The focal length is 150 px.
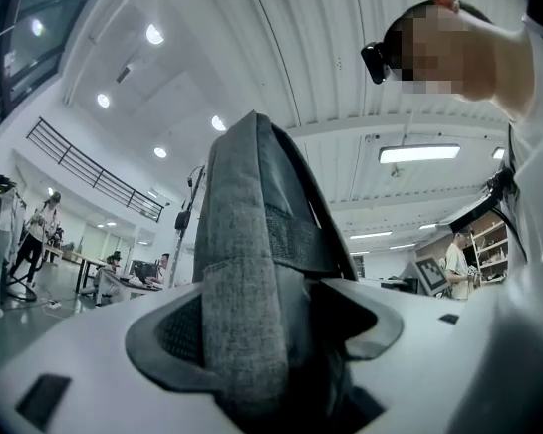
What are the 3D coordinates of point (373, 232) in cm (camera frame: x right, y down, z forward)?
(317.2, 50.1, 419.1)

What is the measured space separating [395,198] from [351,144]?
6.311 feet

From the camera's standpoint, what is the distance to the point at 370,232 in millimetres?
4223

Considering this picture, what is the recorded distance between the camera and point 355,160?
1.938 m

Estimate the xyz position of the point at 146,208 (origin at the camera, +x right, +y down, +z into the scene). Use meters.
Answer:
(-4.625, -0.283, 4.629)

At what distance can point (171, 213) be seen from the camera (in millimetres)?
4759

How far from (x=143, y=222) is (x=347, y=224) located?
6855mm

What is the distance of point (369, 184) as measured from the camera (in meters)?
2.406

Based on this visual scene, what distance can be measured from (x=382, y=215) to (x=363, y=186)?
5.206ft

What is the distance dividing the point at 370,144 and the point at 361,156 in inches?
9.09

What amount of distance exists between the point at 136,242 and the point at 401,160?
7.120 meters

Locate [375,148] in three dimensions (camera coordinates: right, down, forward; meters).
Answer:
(1.399, -0.909, 1.684)

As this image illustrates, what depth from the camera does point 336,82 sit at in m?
1.035

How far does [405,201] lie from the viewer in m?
2.554

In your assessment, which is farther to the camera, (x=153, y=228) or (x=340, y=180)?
(x=153, y=228)

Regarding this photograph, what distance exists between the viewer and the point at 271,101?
1277mm

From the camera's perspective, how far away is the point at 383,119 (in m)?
1.210

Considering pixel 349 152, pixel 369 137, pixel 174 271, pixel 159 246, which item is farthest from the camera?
pixel 159 246

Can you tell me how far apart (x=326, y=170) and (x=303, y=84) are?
4.410 feet

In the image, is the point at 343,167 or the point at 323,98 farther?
the point at 343,167

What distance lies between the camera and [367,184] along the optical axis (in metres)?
2.411

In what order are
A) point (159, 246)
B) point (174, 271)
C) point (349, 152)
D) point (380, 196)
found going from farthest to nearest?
point (159, 246)
point (380, 196)
point (349, 152)
point (174, 271)

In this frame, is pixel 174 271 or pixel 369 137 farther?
pixel 369 137
